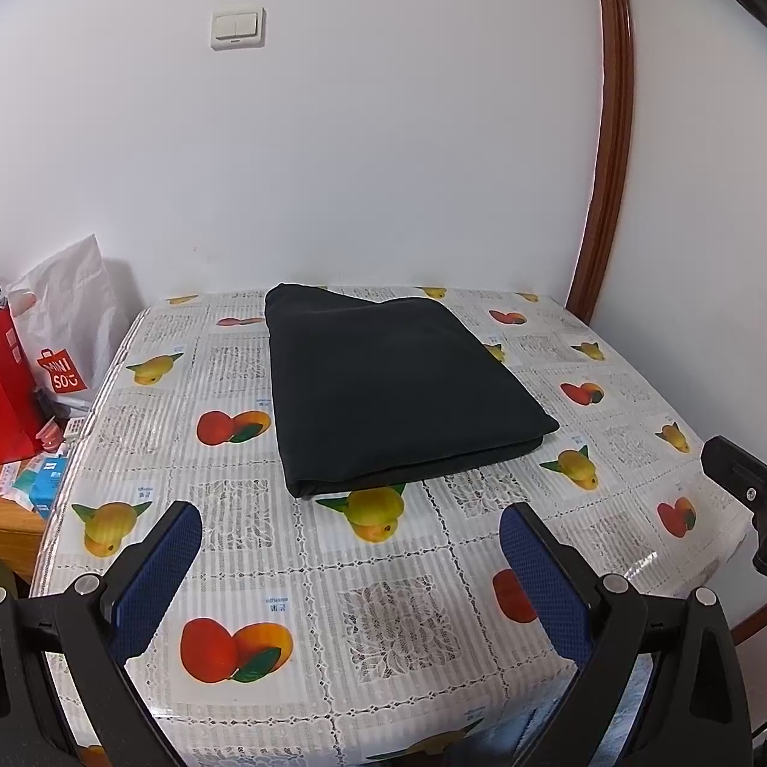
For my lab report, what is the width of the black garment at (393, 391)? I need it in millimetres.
257
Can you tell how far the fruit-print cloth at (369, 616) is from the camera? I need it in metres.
0.240
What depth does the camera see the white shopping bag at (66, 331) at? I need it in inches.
19.2
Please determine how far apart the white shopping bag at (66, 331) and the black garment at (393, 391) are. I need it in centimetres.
54.7
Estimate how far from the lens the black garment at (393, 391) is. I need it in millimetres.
359
